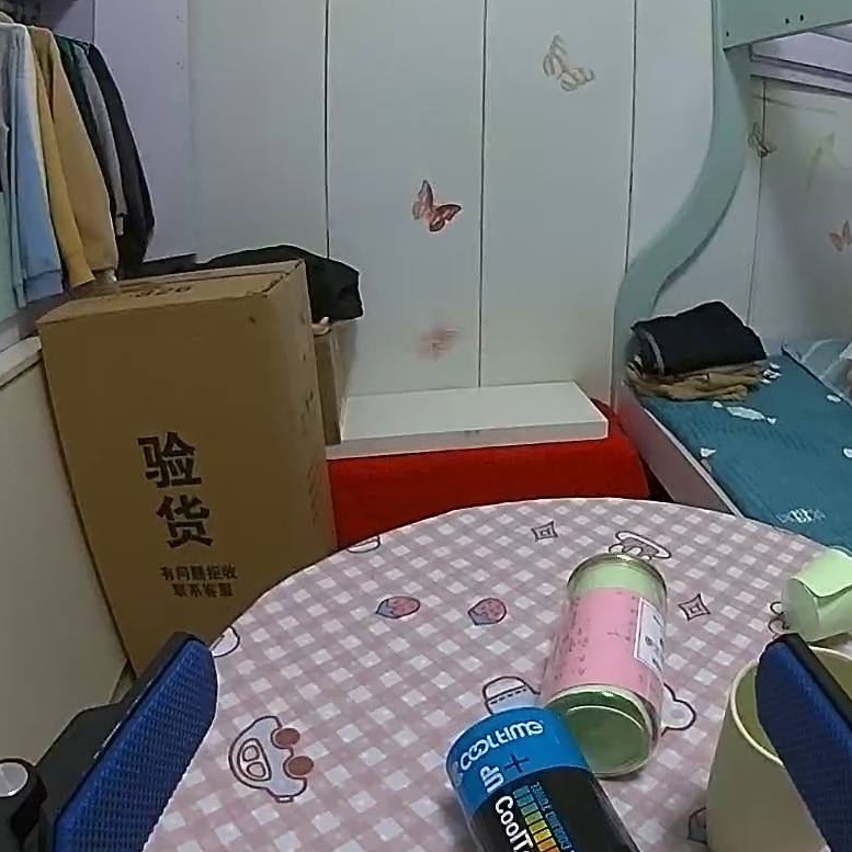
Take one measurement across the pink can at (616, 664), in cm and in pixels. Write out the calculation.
Physical size ≈ 6.7 cm
Edge pixels: (544, 663), (664, 666)
Apparent size = √((664 - 544)² + (666 - 663)²) = 120 px
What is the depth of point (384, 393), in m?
1.863
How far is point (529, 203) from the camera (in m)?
1.707
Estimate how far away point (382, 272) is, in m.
1.733
